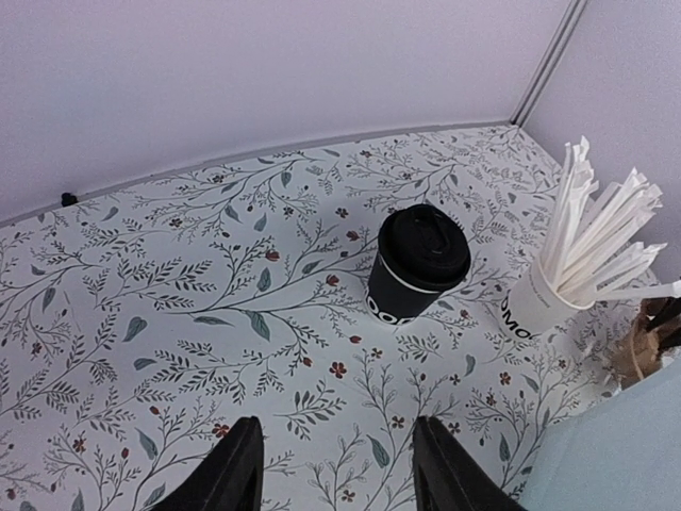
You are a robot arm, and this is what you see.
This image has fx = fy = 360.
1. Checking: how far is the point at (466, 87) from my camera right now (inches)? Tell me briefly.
The point at (466, 87) is at a depth of 26.0in.
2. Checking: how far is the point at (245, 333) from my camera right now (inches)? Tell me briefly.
The point at (245, 333) is at a depth of 13.7in.
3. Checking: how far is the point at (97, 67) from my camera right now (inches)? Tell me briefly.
The point at (97, 67) is at a depth of 12.2in.
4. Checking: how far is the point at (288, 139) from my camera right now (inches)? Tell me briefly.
The point at (288, 139) is at a depth of 21.8in.
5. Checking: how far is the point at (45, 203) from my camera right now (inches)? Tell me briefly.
The point at (45, 203) is at a depth of 15.4in.
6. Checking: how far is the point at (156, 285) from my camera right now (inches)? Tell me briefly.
The point at (156, 285) is at a depth of 14.0in.
